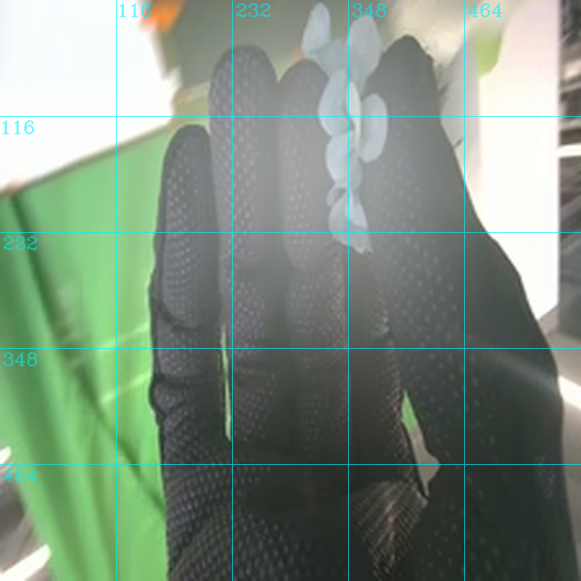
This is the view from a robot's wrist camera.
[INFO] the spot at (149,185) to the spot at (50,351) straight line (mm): 495
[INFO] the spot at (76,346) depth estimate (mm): 1106
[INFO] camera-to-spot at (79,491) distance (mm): 1146
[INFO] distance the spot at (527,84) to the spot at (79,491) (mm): 3319
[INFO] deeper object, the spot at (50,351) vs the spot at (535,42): spot at (535,42)
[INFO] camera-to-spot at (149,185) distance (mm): 1160
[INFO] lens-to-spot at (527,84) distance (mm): 2367
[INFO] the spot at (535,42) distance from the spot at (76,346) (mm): 3305
